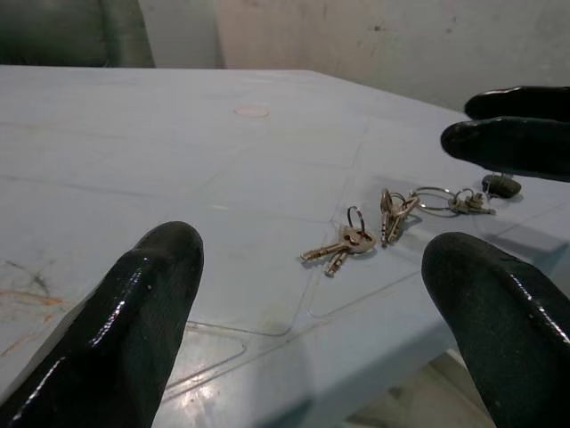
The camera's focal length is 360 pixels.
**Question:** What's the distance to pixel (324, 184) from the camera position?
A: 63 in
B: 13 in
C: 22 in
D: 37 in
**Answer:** B

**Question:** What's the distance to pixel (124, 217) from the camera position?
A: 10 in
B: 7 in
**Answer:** A

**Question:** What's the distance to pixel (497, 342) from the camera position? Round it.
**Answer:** 3 in.

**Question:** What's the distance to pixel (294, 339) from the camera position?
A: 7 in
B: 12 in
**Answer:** A

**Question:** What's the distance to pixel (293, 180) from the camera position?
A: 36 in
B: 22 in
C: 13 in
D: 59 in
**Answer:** C

